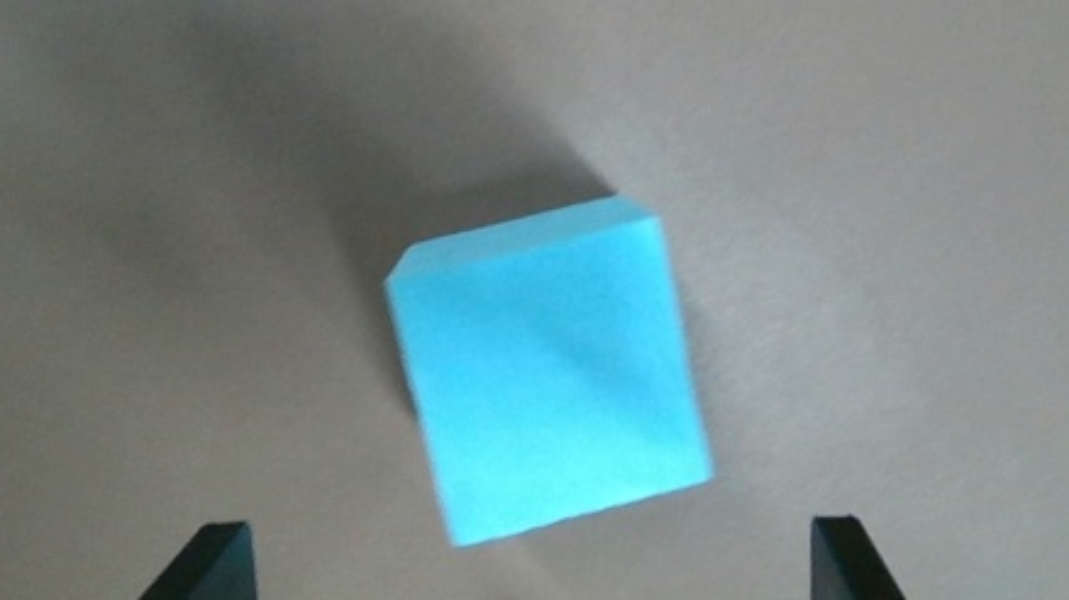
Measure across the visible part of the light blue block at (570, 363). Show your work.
Actual size ≈ 5.8 cm
Edges: (415, 401), (681, 336)
Size in pixels = √((681 − 415)² + (401 − 336)²) = 274 px
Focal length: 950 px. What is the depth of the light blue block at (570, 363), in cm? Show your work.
Depth = focal length × actual size ÷ size in pixels = 950 × 5.8 ÷ 274 = 20.1 cm
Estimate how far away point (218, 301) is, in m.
0.249
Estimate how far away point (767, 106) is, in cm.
26.2
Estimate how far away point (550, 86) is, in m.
0.255
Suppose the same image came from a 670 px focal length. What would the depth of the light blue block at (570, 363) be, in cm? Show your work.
Depth = focal length × actual size ÷ size in pixels = 670 × 5.8 ÷ 274 = 14.2 cm
